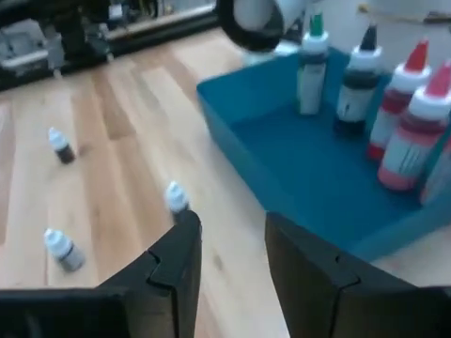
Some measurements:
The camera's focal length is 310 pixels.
Prompt: With the gripper at the image centre, which of its sides is less likely to bump the black-tipped bottle at pixel column 361, row 74, right or left?
Response: left

Prompt: To push the blue tray at pixel column 307, row 172 off the nearer of the photo's left and right edges, which side of it do I poke, left or right?
Response: left

